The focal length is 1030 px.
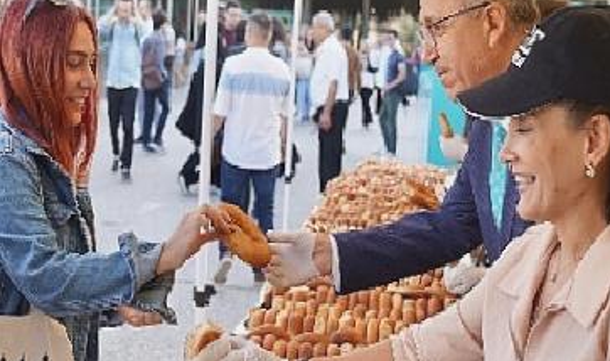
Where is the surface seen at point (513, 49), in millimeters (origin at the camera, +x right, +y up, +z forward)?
(486, 305, 2406)

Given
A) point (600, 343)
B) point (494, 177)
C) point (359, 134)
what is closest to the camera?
point (600, 343)

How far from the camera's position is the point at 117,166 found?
1246 centimetres

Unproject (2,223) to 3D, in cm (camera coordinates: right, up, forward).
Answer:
(-68, -10, 230)

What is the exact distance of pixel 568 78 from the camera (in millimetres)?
1536

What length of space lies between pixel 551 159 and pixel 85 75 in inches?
52.0

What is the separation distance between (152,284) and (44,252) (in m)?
0.26

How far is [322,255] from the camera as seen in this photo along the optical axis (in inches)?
113

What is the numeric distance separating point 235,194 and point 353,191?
1.79 m

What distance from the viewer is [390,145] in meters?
15.2

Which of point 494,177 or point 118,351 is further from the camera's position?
point 118,351

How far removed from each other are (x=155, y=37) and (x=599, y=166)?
12.5 meters

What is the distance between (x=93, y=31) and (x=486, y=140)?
45.2 inches

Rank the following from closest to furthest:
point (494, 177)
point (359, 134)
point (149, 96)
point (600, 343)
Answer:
1. point (600, 343)
2. point (494, 177)
3. point (149, 96)
4. point (359, 134)

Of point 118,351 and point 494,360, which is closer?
point 494,360

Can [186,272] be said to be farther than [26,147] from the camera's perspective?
Yes

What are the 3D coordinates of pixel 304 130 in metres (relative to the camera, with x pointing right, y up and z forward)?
(-0.02, 1.00, 20.68)

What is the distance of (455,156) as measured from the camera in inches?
257

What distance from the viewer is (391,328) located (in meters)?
3.58

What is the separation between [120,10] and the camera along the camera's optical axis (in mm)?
13224

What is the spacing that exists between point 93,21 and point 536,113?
135 centimetres

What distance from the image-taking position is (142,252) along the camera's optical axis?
2.37 meters

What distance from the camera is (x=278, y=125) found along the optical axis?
26.7ft
